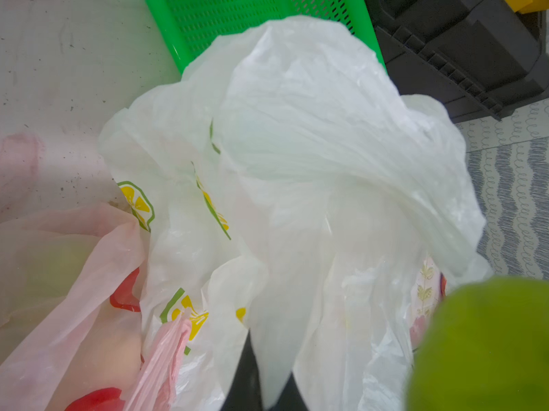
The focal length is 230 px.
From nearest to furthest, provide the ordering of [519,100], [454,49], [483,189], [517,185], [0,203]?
[0,203] < [454,49] < [519,100] < [517,185] < [483,189]

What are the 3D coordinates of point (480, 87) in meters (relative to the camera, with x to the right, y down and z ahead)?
(0.367, -0.197, 0.425)

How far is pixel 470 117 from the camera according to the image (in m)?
0.520

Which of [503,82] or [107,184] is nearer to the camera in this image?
[107,184]

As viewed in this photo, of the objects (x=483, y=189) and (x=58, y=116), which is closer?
(x=58, y=116)

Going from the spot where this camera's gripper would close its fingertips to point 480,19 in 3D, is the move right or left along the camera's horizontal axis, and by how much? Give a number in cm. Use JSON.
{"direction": "right", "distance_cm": 27.2}

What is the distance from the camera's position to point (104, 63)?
0.244 m

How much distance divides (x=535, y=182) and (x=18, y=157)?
897mm

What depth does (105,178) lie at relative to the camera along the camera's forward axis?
9.58 inches

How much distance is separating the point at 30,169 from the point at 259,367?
0.286m

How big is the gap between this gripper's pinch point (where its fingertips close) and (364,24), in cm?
35.8

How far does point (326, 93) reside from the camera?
7.3 cm

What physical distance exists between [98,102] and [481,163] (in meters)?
0.824

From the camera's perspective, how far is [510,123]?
0.570 m

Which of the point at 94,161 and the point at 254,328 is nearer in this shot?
the point at 254,328

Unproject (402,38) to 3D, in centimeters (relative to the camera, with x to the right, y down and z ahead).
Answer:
(18.3, -22.5, 33.4)

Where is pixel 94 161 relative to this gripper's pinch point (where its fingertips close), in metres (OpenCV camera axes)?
(-0.189, -0.093, 0.143)

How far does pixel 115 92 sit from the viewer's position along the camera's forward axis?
249 millimetres

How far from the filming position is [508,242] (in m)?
0.594

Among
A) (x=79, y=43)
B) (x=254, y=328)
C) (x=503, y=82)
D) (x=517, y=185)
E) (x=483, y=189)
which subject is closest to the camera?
(x=254, y=328)

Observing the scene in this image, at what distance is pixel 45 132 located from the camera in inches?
8.65

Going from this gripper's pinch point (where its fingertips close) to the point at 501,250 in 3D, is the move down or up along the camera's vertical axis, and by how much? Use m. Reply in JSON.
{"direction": "down", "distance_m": 0.056}

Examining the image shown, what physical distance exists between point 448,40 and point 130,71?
429mm

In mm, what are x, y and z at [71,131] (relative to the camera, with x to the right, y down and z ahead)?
(-212, -73, 230)

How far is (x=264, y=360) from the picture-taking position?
71 millimetres

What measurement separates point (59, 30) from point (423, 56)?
47.7 centimetres

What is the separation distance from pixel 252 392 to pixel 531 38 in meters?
0.558
